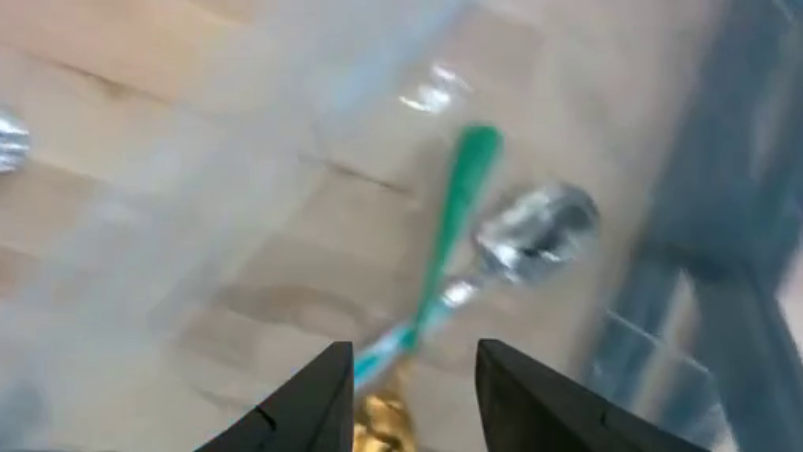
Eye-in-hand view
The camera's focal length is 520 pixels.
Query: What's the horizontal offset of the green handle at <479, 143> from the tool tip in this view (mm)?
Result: 40 millimeters right, approximately.
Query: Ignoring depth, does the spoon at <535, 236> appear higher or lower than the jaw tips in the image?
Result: The spoon at <535, 236> is higher in the image.
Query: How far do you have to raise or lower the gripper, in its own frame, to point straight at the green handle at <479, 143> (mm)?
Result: Move the gripper 31 millimeters up.
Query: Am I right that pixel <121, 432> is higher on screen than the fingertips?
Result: No.
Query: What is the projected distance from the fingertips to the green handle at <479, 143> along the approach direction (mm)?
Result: 169 millimeters or so.
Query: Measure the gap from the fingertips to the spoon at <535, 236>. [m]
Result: 0.180 meters in a straight line.
